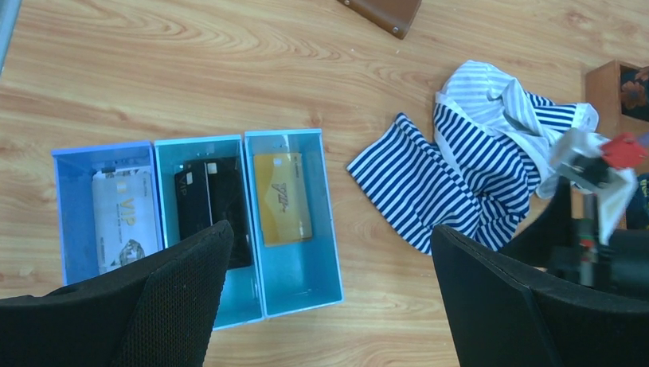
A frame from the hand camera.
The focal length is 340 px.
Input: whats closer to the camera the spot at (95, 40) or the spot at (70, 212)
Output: That would be the spot at (70, 212).
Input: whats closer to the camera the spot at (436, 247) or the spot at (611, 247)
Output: That would be the spot at (436, 247).
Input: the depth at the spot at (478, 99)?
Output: Looks like 0.433 m.
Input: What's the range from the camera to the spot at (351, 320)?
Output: That's 0.388 m.
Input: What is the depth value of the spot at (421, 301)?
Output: The camera is 0.411 m from the spot at (421, 301).
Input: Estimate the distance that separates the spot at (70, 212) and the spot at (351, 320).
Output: Approximately 0.294 m.
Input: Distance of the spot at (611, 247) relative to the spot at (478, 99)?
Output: 0.240 m or so.
